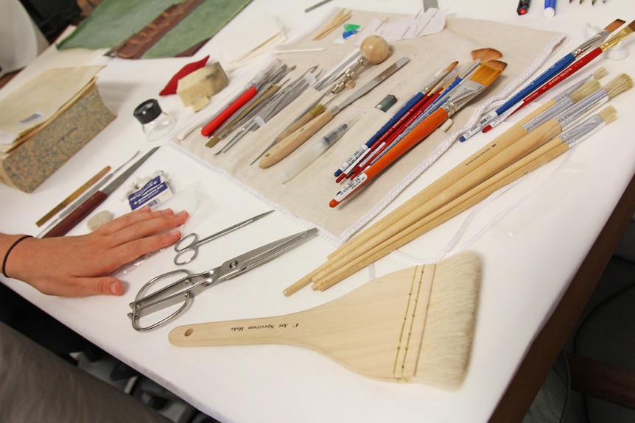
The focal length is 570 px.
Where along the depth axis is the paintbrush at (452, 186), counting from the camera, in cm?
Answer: Approximately 48.3cm.
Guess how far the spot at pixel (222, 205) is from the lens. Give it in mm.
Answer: It's roughly 610mm from the lens.
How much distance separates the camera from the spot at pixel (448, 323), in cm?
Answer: It's roughly 39.9cm from the lens.
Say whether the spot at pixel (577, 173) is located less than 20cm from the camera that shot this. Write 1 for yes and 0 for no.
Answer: 0
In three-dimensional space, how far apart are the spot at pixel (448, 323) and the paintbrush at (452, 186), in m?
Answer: Roughly 0.132m.
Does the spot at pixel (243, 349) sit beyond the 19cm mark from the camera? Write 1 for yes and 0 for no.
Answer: 1
